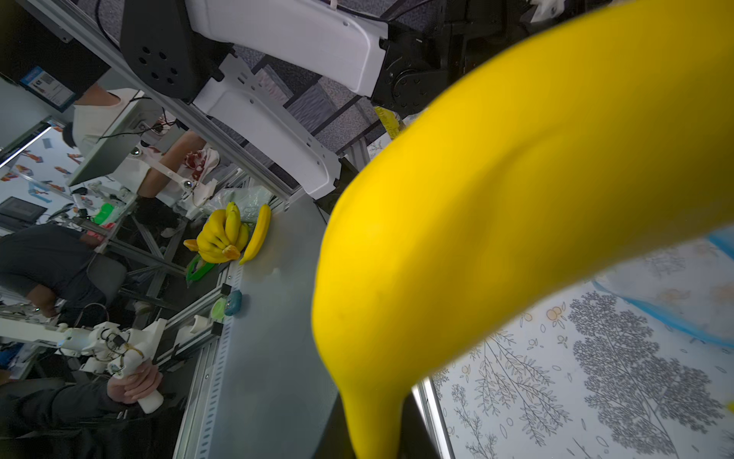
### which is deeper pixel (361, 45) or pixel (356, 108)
Pixel (356, 108)

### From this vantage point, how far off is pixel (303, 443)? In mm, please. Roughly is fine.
386 mm

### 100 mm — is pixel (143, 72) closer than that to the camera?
No

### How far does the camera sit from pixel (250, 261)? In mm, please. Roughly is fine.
724 mm

